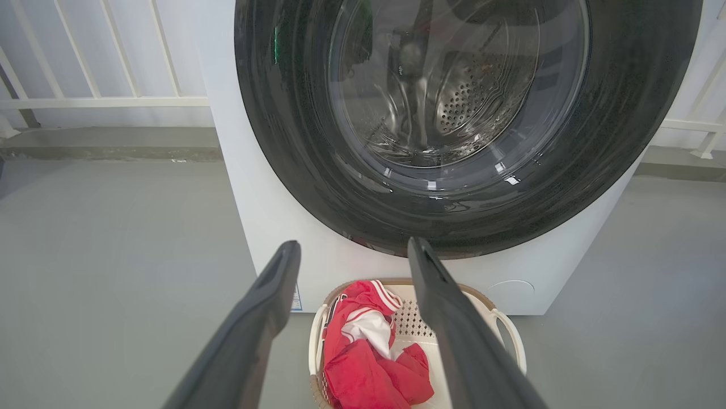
Judging by eye, point (x=218, y=180) is 1.022 metres from the camera.
Between point (x=362, y=78) and point (x=493, y=246), the one more in the foreground is point (x=362, y=78).
The camera sees point (x=164, y=120) at a depth of 1.196 metres.
